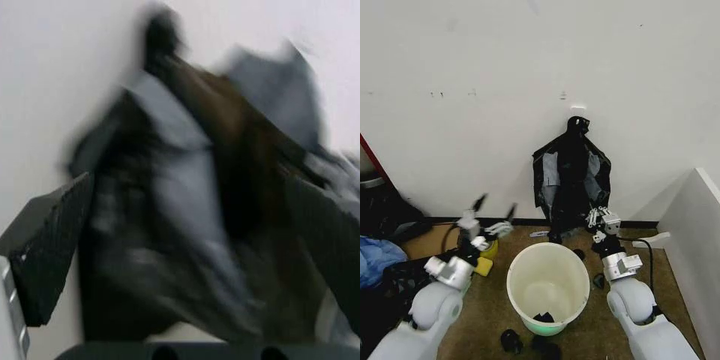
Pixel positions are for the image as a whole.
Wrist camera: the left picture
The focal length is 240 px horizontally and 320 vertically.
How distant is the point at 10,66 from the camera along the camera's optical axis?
0.881ft

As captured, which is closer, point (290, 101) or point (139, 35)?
point (290, 101)

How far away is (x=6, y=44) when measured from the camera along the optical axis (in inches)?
10.40

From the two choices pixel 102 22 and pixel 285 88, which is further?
pixel 102 22

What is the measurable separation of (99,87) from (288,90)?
24.8 centimetres

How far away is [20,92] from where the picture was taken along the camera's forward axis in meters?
0.28

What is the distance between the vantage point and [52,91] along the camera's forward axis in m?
0.30

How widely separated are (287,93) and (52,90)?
10.96 inches

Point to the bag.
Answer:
(215, 194)

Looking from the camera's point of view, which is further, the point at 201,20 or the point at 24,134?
the point at 201,20

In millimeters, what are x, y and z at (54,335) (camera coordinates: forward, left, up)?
(340, 182, -169)

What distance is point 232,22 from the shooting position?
0.53 m

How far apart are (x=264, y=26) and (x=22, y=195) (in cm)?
52.8

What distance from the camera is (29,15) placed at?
277mm

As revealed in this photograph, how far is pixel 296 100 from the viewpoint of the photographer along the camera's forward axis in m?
0.25

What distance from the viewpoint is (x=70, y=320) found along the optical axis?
344mm

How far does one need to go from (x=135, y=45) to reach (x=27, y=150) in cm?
20.0

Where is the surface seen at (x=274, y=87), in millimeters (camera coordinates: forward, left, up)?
(257, -97, 72)
